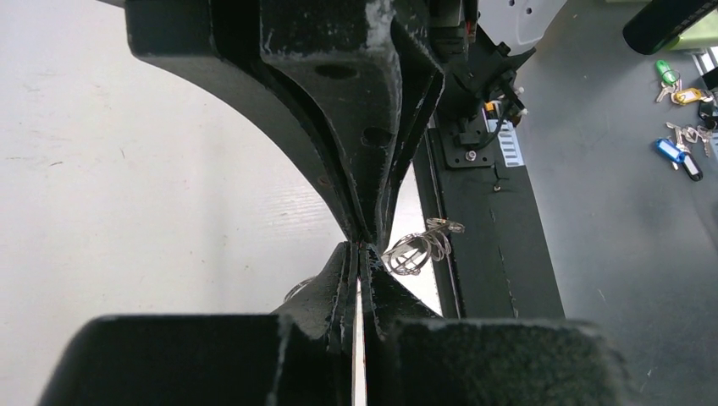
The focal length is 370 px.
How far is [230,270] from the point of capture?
1.326ft

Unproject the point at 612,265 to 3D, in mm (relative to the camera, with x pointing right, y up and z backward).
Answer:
(330, -78, -482)

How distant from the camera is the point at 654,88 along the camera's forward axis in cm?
59.2

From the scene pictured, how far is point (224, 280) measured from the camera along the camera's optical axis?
0.400 meters

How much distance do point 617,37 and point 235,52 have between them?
753mm

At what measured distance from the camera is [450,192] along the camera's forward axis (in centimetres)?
47.5

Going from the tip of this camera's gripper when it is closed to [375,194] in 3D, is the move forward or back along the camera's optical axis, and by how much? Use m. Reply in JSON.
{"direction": "back", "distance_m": 0.024}

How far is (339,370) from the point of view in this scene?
54mm

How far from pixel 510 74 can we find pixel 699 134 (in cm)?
41.5

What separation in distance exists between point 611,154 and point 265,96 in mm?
601

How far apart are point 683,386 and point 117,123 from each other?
759mm

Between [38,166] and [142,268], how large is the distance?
0.553 feet

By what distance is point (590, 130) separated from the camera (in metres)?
0.545

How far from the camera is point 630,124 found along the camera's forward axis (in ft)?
1.840

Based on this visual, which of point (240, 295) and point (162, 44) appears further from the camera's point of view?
point (240, 295)

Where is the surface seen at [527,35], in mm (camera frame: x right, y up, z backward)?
(159, 165, -352)

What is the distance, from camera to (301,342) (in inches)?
1.56

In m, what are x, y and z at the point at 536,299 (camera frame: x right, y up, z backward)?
(0.212, -0.114, -0.450)

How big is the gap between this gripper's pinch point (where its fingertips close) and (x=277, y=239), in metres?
0.290

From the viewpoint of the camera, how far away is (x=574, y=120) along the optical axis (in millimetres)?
545

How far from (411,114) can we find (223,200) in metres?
0.345

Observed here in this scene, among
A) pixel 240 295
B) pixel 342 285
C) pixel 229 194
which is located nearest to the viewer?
pixel 342 285

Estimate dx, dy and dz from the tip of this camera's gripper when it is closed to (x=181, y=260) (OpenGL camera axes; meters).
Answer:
(-0.198, -0.040, -0.250)

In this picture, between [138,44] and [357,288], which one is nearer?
[138,44]

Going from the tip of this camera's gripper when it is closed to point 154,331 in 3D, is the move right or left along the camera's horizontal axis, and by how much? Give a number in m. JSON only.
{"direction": "left", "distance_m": 0.017}

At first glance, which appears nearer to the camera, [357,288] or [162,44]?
[162,44]

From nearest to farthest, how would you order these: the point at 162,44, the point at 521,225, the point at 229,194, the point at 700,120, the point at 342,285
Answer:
the point at 162,44 → the point at 342,285 → the point at 229,194 → the point at 521,225 → the point at 700,120
